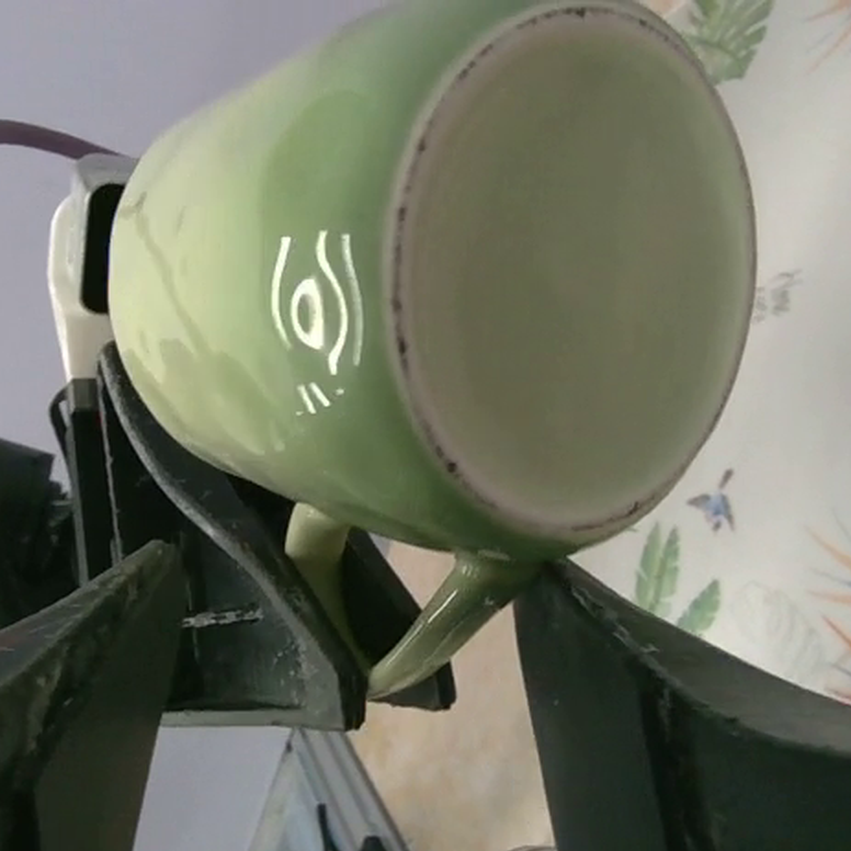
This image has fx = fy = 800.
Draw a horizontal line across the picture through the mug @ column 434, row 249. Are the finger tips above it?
No.
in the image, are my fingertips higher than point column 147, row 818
Yes.
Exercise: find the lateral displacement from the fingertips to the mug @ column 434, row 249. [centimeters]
1.2 centimeters right.
